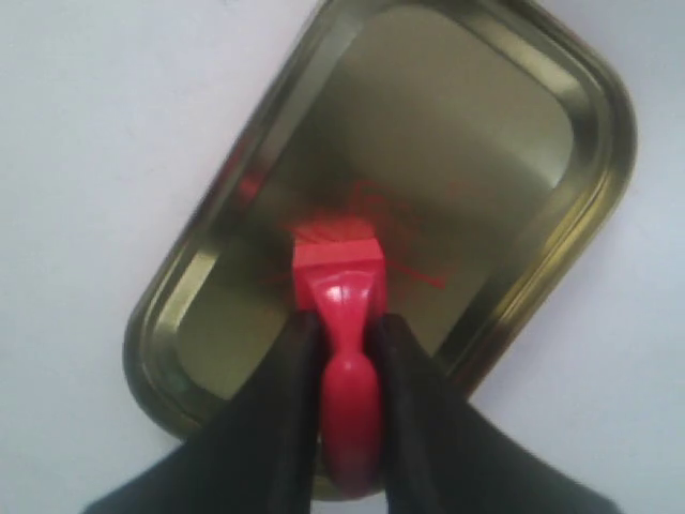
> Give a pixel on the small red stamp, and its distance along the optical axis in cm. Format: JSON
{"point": [338, 262], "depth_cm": 11.5}
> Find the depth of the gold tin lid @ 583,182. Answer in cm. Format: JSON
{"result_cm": 14.2}
